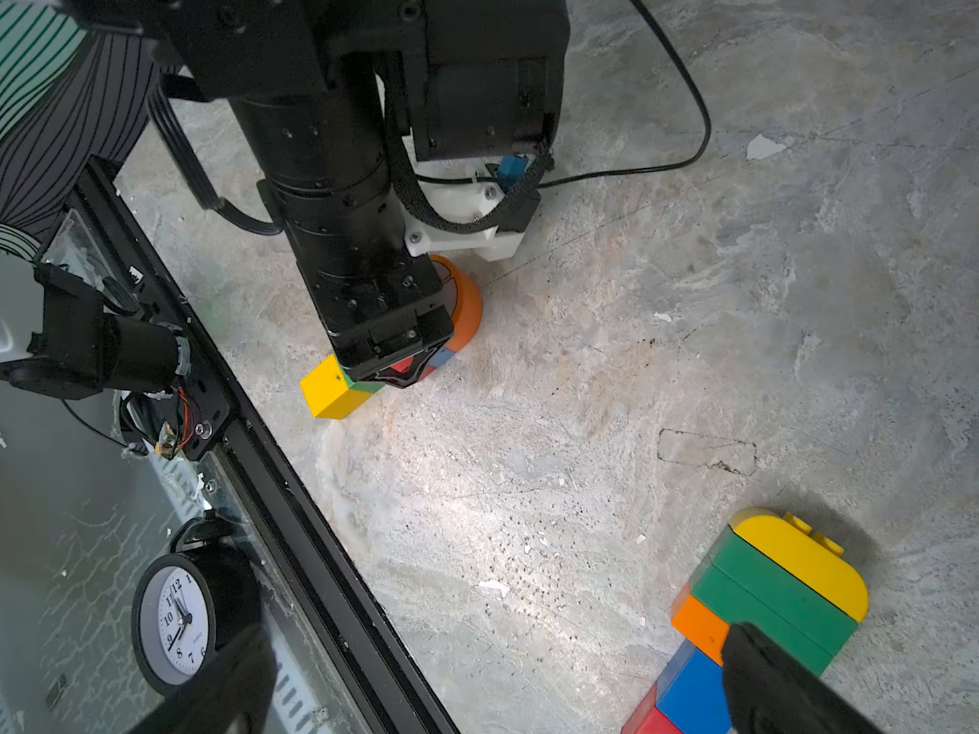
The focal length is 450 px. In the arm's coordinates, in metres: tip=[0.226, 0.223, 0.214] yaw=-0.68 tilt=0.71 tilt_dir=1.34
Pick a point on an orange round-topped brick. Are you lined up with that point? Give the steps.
Orange round-topped brick: pixel (464, 306)
Going straight down, the gripper lands at: (606, 534)
Error right in the image ≈ -0.089 m
Error up in the image ≈ 0.143 m
Image right, in the arm's axes = (cos(yaw), sin(yaw)) = (cos(-0.68), sin(-0.68)) = (0.778, -0.629)
Image up, in the arm's axes = (-sin(yaw), cos(yaw)) = (0.629, 0.778)
Move = error right · image right + error up · image up = -0.089 · (0.778, -0.629) + 0.143 · (0.629, 0.778) = (0.021, 0.167) m
Target = tip + move = (0.226, 0.223) + (0.021, 0.167) = (0.247, 0.390) m
Distance to move = √(0.021² + 0.167²) = 0.168 m
Lined up (within 0.02 m)? 0.168 ≥ 0.02, so no
